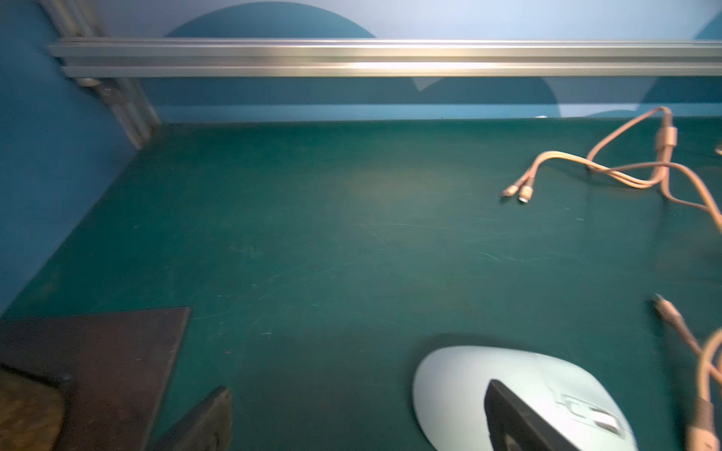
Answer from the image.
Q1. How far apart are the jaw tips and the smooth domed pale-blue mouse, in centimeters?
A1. 7.3 cm, roughly.

